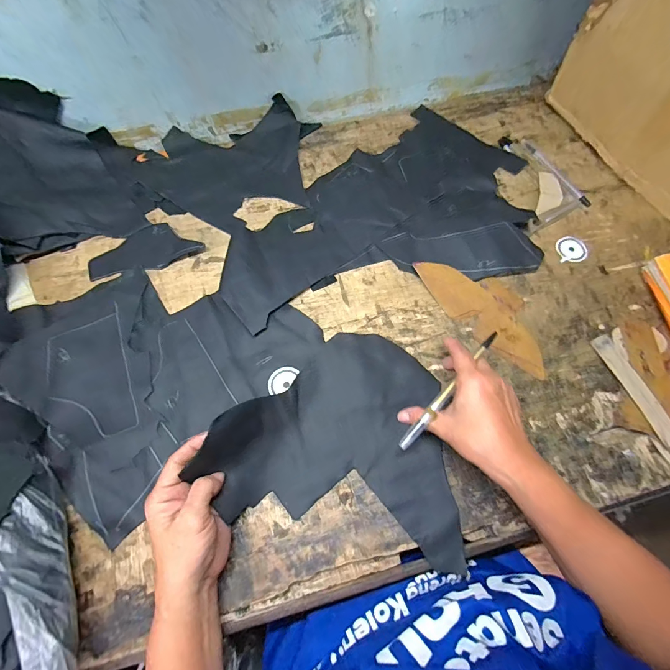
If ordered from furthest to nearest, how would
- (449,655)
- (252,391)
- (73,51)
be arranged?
(73,51), (252,391), (449,655)

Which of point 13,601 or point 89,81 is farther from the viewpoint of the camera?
point 89,81

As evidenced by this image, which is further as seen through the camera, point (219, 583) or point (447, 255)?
point (447, 255)

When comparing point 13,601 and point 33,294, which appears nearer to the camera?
point 13,601

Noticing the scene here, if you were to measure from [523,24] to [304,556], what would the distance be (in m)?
0.766

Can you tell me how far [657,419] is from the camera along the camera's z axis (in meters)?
0.365

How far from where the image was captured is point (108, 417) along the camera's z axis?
0.367 meters

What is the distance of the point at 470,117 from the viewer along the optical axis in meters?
0.579

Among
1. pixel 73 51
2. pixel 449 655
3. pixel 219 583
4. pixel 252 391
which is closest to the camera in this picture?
pixel 449 655

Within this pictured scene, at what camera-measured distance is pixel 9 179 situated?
443 mm

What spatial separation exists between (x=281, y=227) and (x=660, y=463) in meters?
0.509

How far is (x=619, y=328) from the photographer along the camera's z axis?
1.363 ft

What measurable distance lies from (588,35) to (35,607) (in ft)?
2.774

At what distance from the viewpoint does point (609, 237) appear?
1.545 feet

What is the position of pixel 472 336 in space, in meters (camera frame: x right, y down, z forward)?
(0.163, 0.002, 0.413)

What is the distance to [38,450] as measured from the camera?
1.114ft

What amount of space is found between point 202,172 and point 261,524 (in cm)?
48.0

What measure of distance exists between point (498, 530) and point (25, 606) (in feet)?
1.299

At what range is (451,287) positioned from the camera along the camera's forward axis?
0.437 meters

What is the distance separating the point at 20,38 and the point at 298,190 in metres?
0.353

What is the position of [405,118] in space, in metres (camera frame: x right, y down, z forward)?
(0.115, -0.353, 0.568)

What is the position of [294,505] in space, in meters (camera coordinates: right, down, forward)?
(-0.039, 0.166, 0.339)

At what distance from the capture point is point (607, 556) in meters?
0.271
